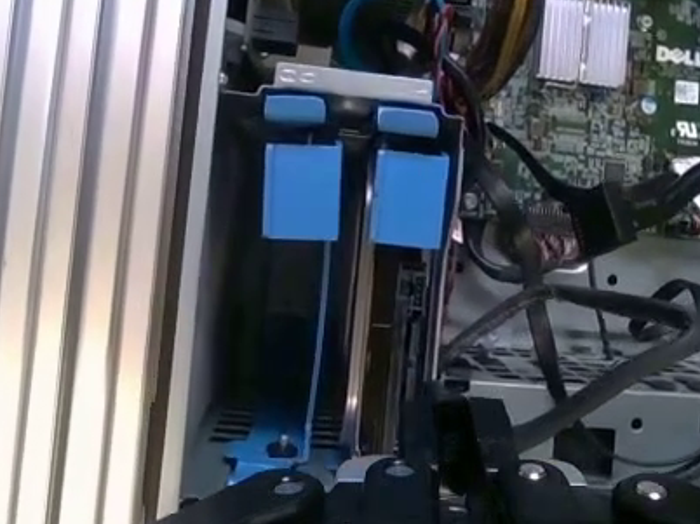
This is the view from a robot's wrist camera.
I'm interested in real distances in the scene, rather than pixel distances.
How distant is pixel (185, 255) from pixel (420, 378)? about 7.5 centimeters
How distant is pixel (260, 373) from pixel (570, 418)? about 14.3 centimeters
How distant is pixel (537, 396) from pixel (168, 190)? about 20.0 centimeters
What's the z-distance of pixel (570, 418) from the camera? about 25.2 centimeters
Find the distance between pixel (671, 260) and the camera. about 34.6 centimeters
